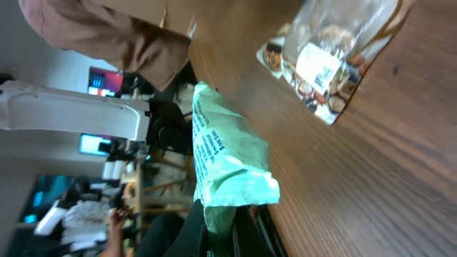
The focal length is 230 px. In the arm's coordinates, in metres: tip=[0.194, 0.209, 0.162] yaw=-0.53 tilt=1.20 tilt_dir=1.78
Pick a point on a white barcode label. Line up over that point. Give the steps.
White barcode label: at (318, 64)
Going straight down, the gripper lands at: (426, 211)
Offset right in the picture ≈ -0.056 m
Offset up in the picture ≈ 0.157 m
Picture right, in the arm's axes = (cos(yaw), sin(yaw)) = (cos(-0.53), sin(-0.53)) = (0.863, -0.506)
Picture up, in the arm's axes = (-sin(yaw), cos(yaw)) = (0.506, 0.863)
Move = offset right × picture right + offset up × picture up = -0.056 × (0.863, -0.506) + 0.157 × (0.506, 0.863) = (0.031, 0.164) m
Target = tip + move = (0.194, 0.209) + (0.031, 0.164) = (0.225, 0.373) m
Length of the move = √(0.031² + 0.164²) = 0.167 m
Lined up before moving (within 0.02 m)? 0.167 ≥ 0.02, so no
